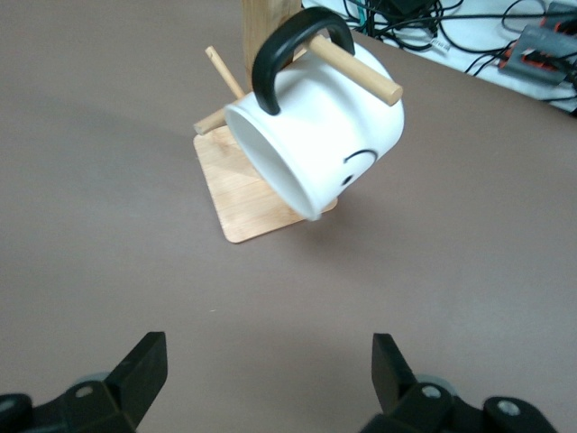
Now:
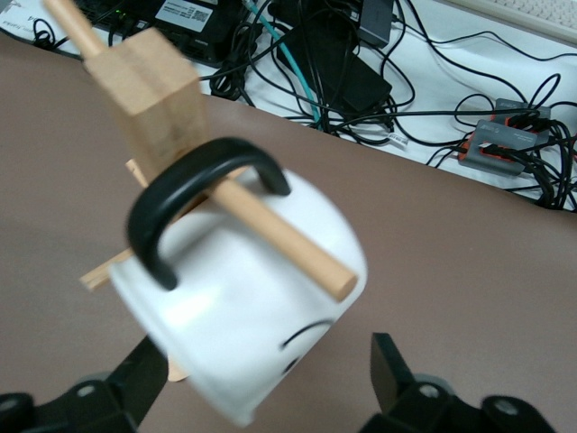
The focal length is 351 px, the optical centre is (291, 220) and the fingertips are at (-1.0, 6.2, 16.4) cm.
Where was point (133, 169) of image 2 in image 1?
[212, 55]
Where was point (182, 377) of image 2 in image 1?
[240, 241]
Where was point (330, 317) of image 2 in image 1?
[375, 149]
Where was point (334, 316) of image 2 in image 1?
[378, 149]
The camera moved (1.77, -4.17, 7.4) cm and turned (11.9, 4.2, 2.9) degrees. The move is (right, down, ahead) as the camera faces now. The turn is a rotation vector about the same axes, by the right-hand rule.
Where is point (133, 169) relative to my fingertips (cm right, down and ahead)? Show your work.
Same point in image 1: (212, 55)
Lens distortion: small
With the camera's turn undone = (212, 55) rotated by (-11.9, -4.2, -2.9) degrees = (185, 139)
Shift in x = 185 - 133 = 52 px
Pixels from centre = 185 - 291 = -106 px
Depth = (focal length * move right - pixels from centre * move ahead) / shift = (351 * 1.77 - (-106) * 7.4) / 52 = (621.27 - (-784.4)) / 52 = 1405.67 / 52 = 27.0 cm
Right of the camera = (x - centre x) * depth / focal length = (133 - 291) * 27.0 / 351 = -12.2 cm
Down from the camera = (y - centre y) * depth / focal length = (169 - 220) * 27.0 / 351 = -3.9 cm
From the fingertips = (right, down, depth) - fingertips = (-12.2, -3.9, 27.0) - (-1.0, 6.2, 16.4) = (-11.2, -10.1, 10.6) cm
Between the fingers? no
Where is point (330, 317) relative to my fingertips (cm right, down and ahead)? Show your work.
Same point in image 1: (375, 149)
Lens distortion: small
With the camera's turn undone = (375, 149) rotated by (-11.9, -4.2, -2.9) degrees = (345, 220)
Shift in y = 220 - 317 = -97 px
Pixels from centre = 220 - 220 = 0 px
Depth = (focal length * move down - pixels from centre * move ahead) / shift = (351 * (-4.17) - 0 * 7.4) / (-97) = (-1463.67 - 0) / (-97) = -1463.67 / (-97) = 15.1 cm
Right of the camera = (x - centre x) * depth / focal length = (330 - 291) * 15.1 / 351 = 1.7 cm
Down from the camera = (y - centre y) * depth / focal length = (317 - 220) * 15.1 / 351 = 4.2 cm
From the fingertips = (right, down, depth) - fingertips = (1.7, 4.2, 15.1) - (-1.0, 6.2, 16.4) = (2.7, -2.0, -1.3) cm
Between the fingers? no
